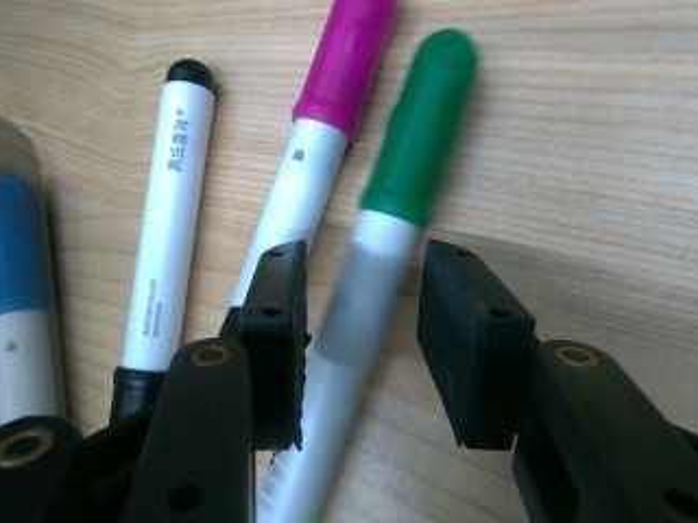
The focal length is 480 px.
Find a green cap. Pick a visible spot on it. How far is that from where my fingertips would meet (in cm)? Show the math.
Where the fingertips would meet: pixel (355, 288), depth ≈ 11.2 cm
Green cap: pixel (428, 112), depth ≈ 10.9 cm
Forward = object depth - fingertip depth = 10.9 - 11.2 = -0.3 cm
Right of the fingertips ≈ 1.7 cm
Down from the fingertips ≈ -4.1 cm
Total distance = sqrt(forward^2 + right^2 + down^2) = sqrt((-0.3)^2 + 1.7^2 + (-4.1)^2) = 4.4 cm
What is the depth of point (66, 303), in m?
0.156
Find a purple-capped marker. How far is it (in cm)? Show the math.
Position in the image: (347, 53)
Edges: (288, 145), (338, 161)
Span in pixels = sqrt((338 - 288)^2 + (161 - 145)^2) = 52 px
True span ≈ 1.3 cm
Depth = focal length * true span / span in pixels = 480 * 1.3 / 52 = 12.0 cm
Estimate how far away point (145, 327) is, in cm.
12.7
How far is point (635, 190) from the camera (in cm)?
10.3
